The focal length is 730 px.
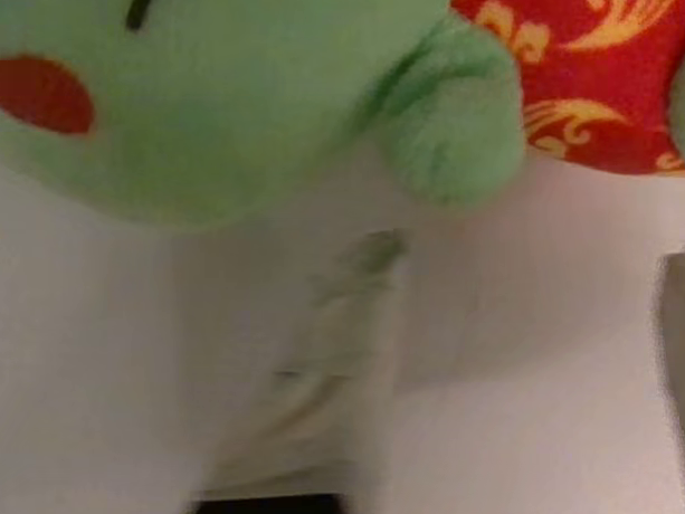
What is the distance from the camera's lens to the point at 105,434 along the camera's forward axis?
13.6cm

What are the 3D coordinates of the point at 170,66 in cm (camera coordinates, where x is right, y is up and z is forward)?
(-2.5, 2.9, 11.8)

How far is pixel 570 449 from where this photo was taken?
0.459 ft

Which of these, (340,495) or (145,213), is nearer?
(340,495)

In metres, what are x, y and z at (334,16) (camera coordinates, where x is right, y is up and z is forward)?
(-0.001, 0.036, 0.113)

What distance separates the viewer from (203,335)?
13.9cm

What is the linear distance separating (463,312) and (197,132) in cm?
5.9

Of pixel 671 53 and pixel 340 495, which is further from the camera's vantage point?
pixel 671 53

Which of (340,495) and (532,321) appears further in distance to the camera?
(532,321)

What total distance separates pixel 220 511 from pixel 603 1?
0.306 ft

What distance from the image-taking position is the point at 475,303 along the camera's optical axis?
14.2cm

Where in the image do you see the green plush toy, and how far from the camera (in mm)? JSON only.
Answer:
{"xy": [220, 50], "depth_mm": 116}

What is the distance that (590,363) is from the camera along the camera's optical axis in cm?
14.2

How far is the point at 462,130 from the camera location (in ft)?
0.37

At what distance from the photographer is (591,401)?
0.464 ft

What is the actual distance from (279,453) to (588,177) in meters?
0.09

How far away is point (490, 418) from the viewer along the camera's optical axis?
14.0cm

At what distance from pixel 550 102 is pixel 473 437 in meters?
0.07
